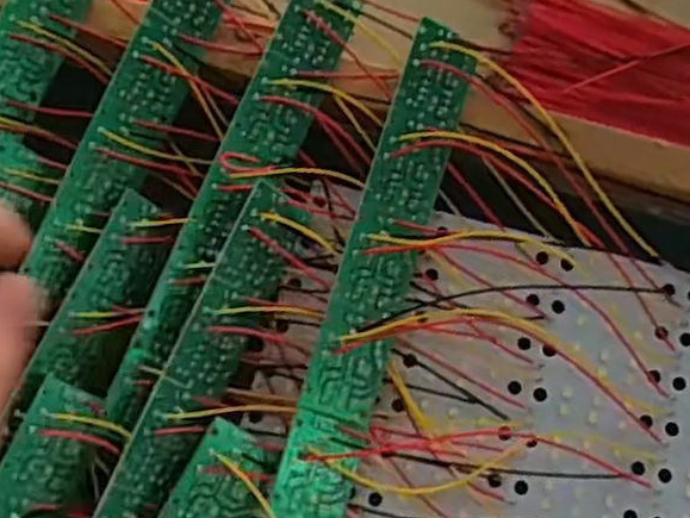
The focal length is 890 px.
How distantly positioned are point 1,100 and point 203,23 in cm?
7.5

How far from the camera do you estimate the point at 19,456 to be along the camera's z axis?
0.27 meters

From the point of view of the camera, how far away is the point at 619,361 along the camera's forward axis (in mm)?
305

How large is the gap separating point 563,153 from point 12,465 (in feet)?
0.67

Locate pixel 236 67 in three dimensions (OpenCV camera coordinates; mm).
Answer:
(-39, -69, 321)

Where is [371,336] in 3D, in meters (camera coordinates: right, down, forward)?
(0.009, 0.025, 0.290)

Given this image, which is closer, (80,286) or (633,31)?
(80,286)

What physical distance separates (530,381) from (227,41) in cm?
16.2

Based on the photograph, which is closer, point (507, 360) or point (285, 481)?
point (285, 481)

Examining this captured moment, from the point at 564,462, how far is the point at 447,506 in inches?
1.65

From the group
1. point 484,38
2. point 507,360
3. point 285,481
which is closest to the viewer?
point 285,481

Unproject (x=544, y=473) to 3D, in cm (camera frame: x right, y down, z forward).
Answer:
(6.6, 7.1, 29.6)

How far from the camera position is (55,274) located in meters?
0.30

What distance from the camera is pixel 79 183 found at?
0.995 ft

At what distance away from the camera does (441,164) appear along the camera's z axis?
1.008ft

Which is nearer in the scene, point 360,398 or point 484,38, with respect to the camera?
point 360,398

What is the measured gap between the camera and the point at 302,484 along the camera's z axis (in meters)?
0.28

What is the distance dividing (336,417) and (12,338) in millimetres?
105

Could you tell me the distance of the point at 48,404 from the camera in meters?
0.28

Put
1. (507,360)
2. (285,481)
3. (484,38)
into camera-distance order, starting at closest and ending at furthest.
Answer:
1. (285,481)
2. (507,360)
3. (484,38)

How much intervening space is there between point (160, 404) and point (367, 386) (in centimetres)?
6.7

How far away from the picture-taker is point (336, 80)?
0.32 m

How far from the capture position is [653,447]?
299 millimetres
